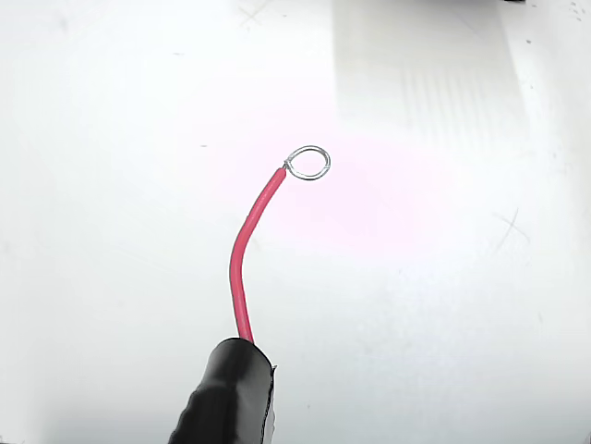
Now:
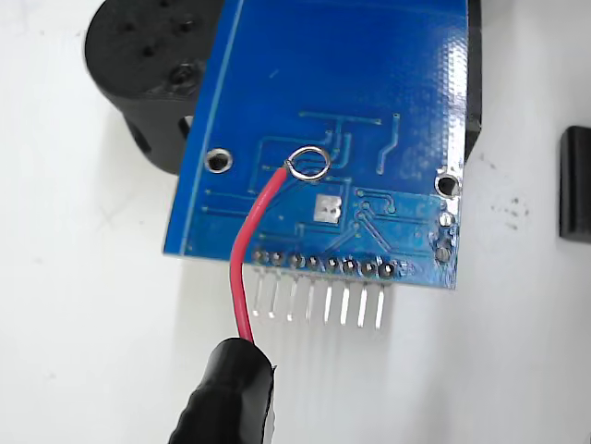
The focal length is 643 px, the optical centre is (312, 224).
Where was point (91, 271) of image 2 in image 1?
[245, 53]
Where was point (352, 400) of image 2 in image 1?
[504, 126]
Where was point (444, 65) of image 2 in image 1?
out of view
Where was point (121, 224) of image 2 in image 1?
[270, 19]
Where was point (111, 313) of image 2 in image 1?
[270, 79]
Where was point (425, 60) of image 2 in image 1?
out of view
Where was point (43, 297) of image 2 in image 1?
[193, 78]
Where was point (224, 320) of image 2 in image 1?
[382, 74]
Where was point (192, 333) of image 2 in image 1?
[354, 85]
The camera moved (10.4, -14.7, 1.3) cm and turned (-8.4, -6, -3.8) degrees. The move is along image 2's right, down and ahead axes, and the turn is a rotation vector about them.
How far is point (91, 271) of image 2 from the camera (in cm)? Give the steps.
Match in image 1: (245, 53)
Lens distortion: too large to triangulate
Estimated depth ≈ 27.0 cm
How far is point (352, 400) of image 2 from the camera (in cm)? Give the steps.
Match in image 1: (504, 126)
Lens distortion: too large to triangulate
Estimated depth ≈ 24.4 cm
